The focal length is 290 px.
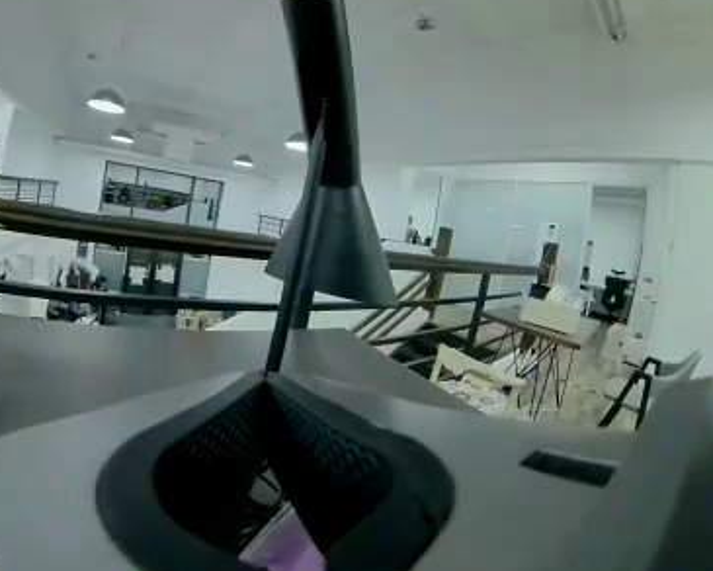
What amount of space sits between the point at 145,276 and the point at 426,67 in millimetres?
7392

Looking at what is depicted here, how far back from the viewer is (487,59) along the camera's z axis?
9.844ft

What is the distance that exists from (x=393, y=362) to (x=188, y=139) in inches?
251.60

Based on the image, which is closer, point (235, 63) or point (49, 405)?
point (49, 405)

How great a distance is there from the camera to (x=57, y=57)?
1925 mm

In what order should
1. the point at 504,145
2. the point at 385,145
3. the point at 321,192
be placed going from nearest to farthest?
the point at 321,192, the point at 504,145, the point at 385,145

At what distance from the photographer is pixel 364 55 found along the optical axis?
3.209 meters

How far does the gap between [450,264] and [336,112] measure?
4.869 ft

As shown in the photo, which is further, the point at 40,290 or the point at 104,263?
the point at 104,263

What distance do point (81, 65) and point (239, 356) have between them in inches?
207.55

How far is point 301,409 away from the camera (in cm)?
9.4

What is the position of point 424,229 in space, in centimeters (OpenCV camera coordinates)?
(116.3, -90.0, 500.8)

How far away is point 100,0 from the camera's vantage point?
1.421 metres

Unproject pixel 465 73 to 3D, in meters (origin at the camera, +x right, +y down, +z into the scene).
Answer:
(1.555, -2.551, 3.195)

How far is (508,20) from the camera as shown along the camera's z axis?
7.814ft

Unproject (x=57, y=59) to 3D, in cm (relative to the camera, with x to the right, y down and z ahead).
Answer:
(-420.3, -320.6, 197.3)

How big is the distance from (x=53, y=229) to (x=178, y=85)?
192.56 inches

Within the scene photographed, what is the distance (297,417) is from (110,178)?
7.506 m

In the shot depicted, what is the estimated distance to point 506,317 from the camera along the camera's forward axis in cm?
177.3

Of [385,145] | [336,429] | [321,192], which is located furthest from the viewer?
[385,145]

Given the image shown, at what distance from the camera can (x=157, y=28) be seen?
2.169 meters

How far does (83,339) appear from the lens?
47.6 cm

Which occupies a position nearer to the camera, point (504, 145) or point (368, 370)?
point (368, 370)
